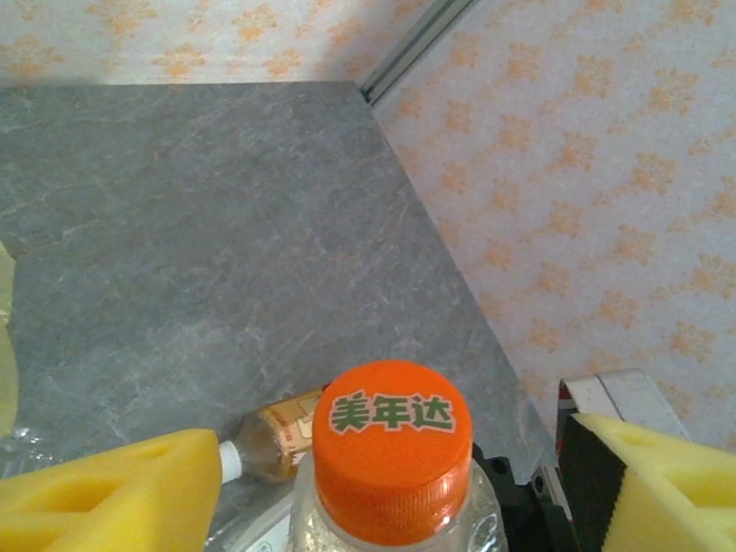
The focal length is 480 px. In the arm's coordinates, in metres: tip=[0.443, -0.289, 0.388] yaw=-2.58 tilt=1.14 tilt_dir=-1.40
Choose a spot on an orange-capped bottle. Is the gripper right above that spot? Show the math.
Orange-capped bottle: pixel (391, 437)
Going straight down, the gripper lands at: (388, 438)
Offset right in the picture ≈ -0.006 m
Offset up in the picture ≈ -0.001 m
Picture right, in the arm's axes = (cos(yaw), sin(yaw)) = (cos(-2.58), sin(-2.58)) = (-0.846, -0.533)
Picture up, in the arm's axes = (-sin(yaw), cos(yaw)) = (0.533, -0.846)
Move = offset right * picture right + offset up * picture up = -0.006 * (-0.846, -0.533) + (-0.001) * (0.533, -0.846) = (0.005, 0.004) m
New position = tip + move = (0.443, -0.289) + (0.005, 0.004) = (0.448, -0.285) m
Distance to move = sqrt(0.005^2 + 0.004^2) = 0.006 m
Lined up (within 0.02 m)? 0.006 < 0.02, so yes
